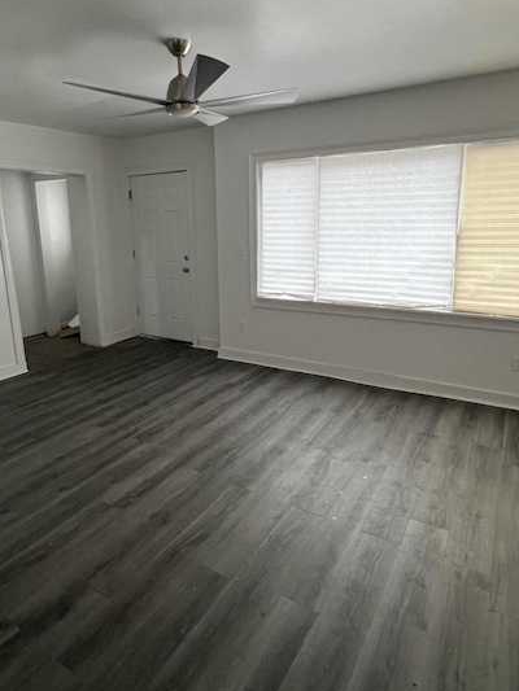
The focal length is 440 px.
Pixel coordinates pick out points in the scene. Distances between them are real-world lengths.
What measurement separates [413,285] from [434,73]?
1.54 m

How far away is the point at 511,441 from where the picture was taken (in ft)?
9.86

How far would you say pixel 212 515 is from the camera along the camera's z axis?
2276 mm

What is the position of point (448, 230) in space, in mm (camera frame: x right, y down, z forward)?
(1428, -903, 3353)

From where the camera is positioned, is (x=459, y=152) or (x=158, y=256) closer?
(x=459, y=152)

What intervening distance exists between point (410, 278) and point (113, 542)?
9.27 ft

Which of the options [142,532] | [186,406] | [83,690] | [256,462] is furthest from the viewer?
[186,406]

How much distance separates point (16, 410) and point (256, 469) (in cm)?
209

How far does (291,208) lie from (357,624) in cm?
320

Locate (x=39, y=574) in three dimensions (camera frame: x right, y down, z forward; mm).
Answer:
(-937, 955, 1918)

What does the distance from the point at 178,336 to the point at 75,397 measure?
1759 mm

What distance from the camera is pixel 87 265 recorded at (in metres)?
5.00

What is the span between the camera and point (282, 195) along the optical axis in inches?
157

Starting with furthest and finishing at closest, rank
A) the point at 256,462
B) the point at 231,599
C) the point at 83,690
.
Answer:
the point at 256,462
the point at 231,599
the point at 83,690

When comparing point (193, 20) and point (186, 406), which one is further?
point (186, 406)

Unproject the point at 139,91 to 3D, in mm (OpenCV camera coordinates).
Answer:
(-894, -1897, 3045)

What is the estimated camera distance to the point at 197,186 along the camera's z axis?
4542 mm

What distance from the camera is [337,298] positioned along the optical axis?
3.96 m

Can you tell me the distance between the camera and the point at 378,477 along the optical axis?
2.61 meters

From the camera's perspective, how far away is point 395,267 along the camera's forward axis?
11.9ft

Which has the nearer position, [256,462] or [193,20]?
[193,20]

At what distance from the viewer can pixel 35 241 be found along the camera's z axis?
546 cm

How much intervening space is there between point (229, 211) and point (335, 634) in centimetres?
353
